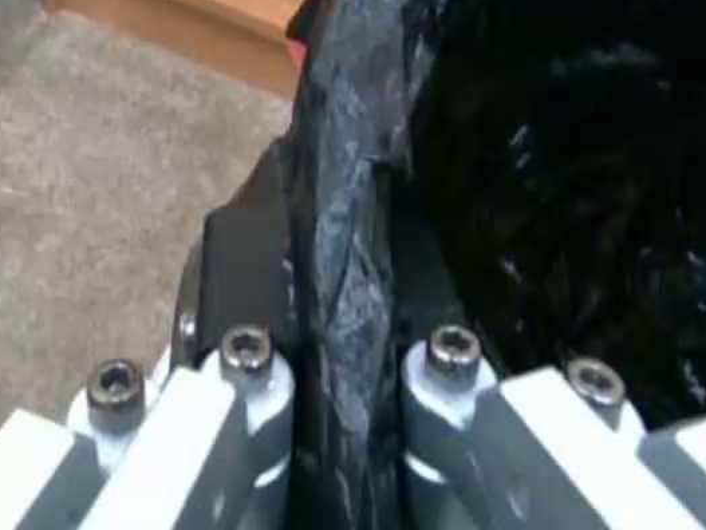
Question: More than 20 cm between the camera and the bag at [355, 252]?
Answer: No

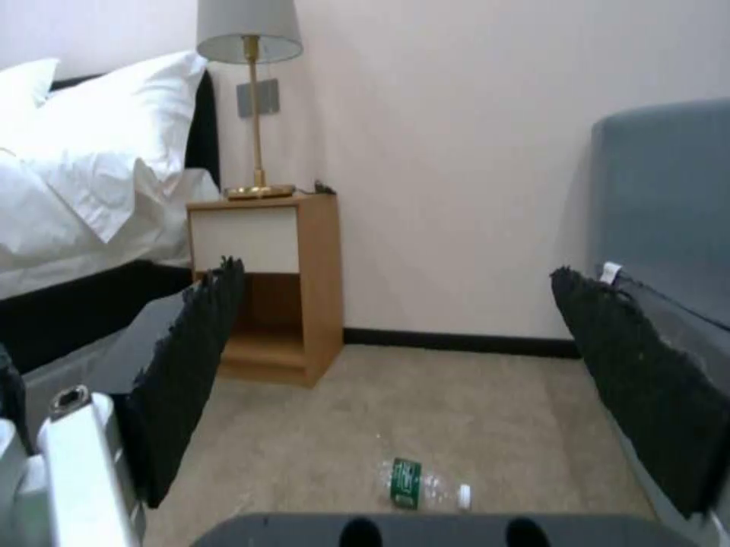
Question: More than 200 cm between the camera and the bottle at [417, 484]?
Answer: No

